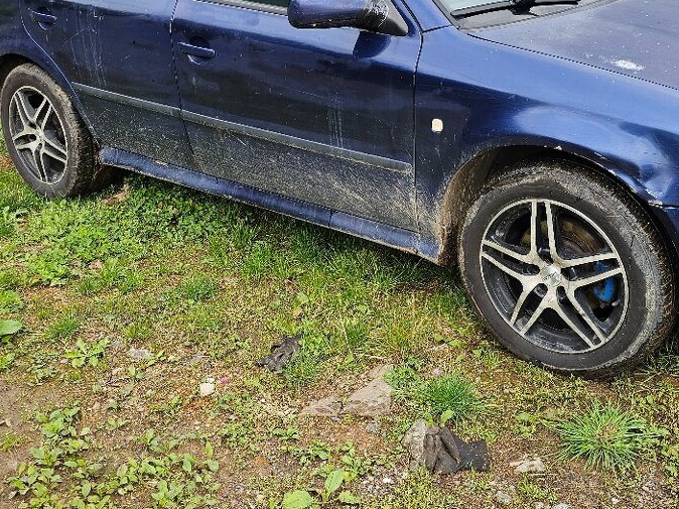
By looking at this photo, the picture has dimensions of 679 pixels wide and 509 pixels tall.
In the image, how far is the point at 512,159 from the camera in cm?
314

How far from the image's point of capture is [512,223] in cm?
315

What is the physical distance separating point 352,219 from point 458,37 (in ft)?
3.05

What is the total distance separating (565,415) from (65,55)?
120 inches

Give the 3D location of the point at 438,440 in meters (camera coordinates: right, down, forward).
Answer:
(0.33, 0.62, 2.98)

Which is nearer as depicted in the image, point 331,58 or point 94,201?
point 331,58

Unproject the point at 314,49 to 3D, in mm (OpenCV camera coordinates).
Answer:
(-97, -797, 3410)

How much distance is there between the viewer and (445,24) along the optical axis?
3138 mm

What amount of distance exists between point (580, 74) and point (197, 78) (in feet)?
5.85

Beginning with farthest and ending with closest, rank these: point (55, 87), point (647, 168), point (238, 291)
point (55, 87) > point (238, 291) > point (647, 168)

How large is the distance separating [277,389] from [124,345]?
30.1 inches

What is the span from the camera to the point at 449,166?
3179mm

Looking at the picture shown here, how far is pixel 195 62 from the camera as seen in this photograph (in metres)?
3.87

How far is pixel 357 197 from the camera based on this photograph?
3.58m

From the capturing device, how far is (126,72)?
423 centimetres

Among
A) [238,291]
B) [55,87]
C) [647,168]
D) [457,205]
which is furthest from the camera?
[55,87]

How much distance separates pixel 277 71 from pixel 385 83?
0.54 m

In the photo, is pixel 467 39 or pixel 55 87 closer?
pixel 467 39

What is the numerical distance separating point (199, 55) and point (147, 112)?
0.54 metres

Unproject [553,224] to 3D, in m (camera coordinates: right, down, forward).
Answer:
(0.74, -0.10, 3.01)

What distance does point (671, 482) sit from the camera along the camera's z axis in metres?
2.70

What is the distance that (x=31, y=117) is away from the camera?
16.3 ft

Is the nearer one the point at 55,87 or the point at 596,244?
the point at 596,244
